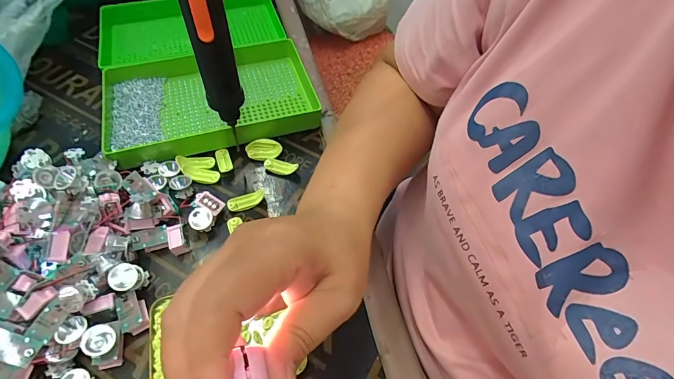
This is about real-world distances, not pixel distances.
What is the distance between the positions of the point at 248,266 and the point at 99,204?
26.4cm

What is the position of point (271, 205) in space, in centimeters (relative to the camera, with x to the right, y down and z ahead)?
(-7.3, 1.8, 41.4)

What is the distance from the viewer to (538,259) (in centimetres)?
20.6

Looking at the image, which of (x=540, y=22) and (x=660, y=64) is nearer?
(x=660, y=64)

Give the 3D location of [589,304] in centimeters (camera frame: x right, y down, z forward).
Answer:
(13.0, 5.9, 19.1)

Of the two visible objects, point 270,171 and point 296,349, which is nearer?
point 296,349

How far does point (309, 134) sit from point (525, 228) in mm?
308

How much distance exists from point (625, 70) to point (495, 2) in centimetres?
9.4

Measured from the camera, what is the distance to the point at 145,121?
1.472 feet

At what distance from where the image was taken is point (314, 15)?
936 mm

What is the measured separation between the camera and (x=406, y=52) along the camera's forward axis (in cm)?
33.0

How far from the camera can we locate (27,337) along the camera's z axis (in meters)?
0.29

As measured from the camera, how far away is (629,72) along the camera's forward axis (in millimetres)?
178

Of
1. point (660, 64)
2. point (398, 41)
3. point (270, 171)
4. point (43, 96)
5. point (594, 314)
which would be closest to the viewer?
point (660, 64)

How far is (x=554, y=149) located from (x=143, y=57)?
0.52 metres

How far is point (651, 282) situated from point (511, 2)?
168 mm

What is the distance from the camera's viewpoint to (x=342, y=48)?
100.3 cm

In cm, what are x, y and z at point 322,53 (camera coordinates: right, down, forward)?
(-3.8, -35.8, 97.4)

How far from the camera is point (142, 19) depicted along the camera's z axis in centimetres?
56.5

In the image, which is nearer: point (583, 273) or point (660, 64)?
point (660, 64)

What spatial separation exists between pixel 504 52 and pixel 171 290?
342 mm

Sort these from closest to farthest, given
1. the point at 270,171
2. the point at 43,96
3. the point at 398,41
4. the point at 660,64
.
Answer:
the point at 660,64, the point at 398,41, the point at 270,171, the point at 43,96

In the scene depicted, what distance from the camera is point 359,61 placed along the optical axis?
991 millimetres
